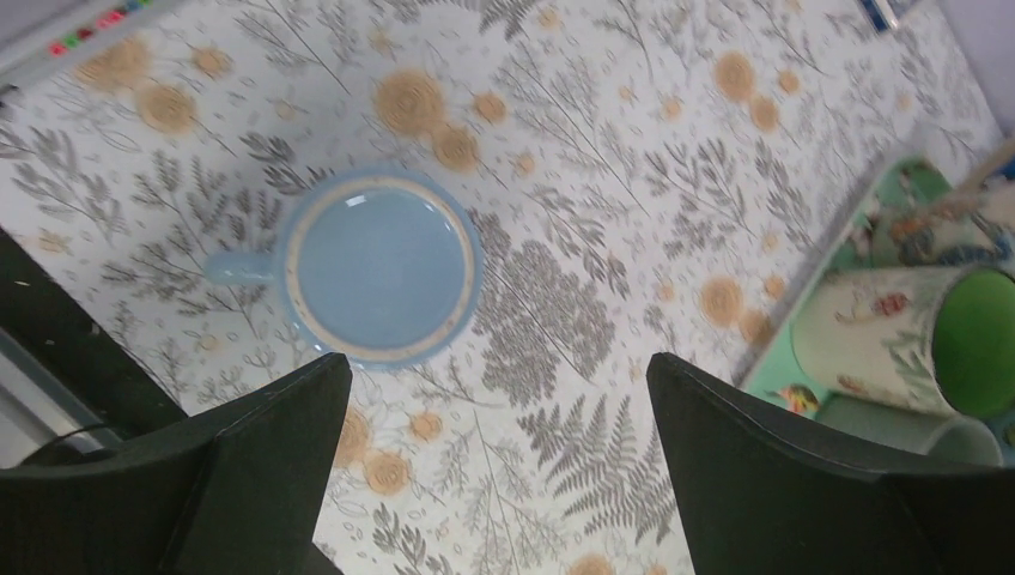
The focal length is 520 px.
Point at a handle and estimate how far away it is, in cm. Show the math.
Pixel: (234, 268)
Edges: (204, 268), (271, 268)
Size in pixels = 271 - 204 = 67 px
Physical size: about 3.2 cm
Distance from the camera = focal length * physical size / size in pixels = 520 * 3.2 / 67 = 24.8 cm
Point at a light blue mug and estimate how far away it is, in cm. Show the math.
Pixel: (371, 266)
Edges: (293, 213), (465, 323)
Size in pixels = sqrt((465 - 293)^2 + (323 - 213)^2) = 204 px
Physical size: about 9.8 cm
Distance from the camera = focal length * physical size / size in pixels = 520 * 9.8 / 204 = 25.0 cm
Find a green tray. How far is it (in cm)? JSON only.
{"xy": [777, 382], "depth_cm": 42.4}
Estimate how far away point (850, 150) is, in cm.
45.2
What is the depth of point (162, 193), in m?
0.299
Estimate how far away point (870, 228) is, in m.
0.452
